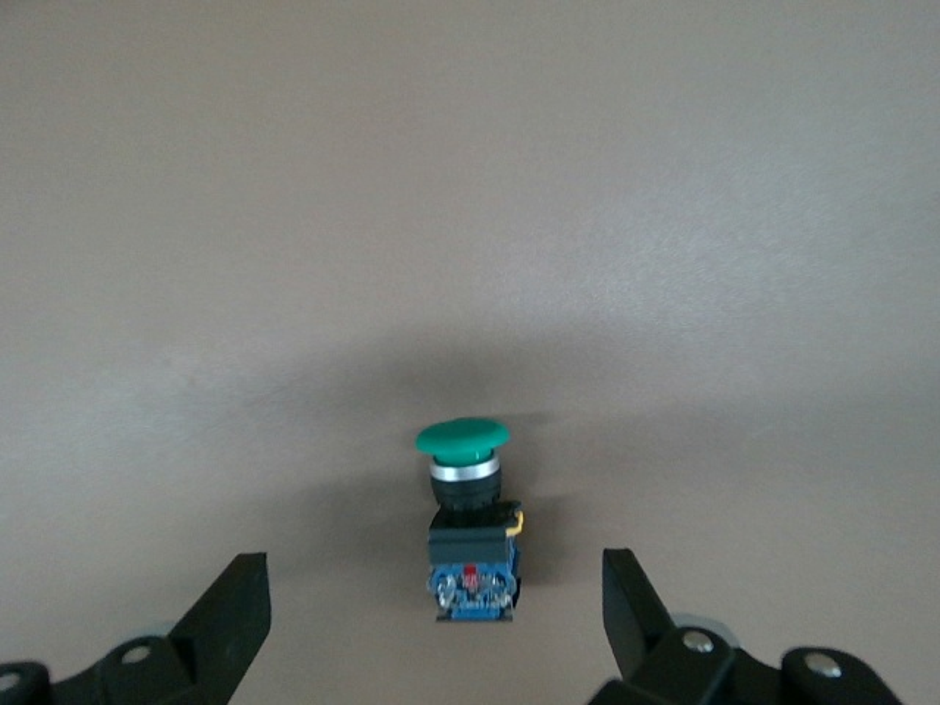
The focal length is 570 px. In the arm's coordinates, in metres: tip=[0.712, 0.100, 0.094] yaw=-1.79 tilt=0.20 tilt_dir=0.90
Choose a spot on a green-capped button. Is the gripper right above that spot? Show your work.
Green-capped button: at (461, 441)
Spot straight below the gripper: (477, 492)
Offset right in the picture ≈ -0.006 m
Offset up in the picture ≈ 0.022 m
Picture right, in the arm's axes = (cos(yaw), sin(yaw)) = (cos(-1.79), sin(-1.79)) = (-0.217, -0.976)
Picture up, in the arm's axes = (-sin(yaw), cos(yaw)) = (0.976, -0.217)
Move = offset right · picture right + offset up · picture up = -0.006 · (-0.217, -0.976) + 0.022 · (0.976, -0.217) = (0.023, 0.001) m
New position = tip + move = (0.712, 0.100) + (0.023, 0.001) = (0.735, 0.101) m
Distance to move = √(0.023² + 0.001²) = 0.023 m
Lined up (within 0.02 m)? 0.023 ≥ 0.02, so no
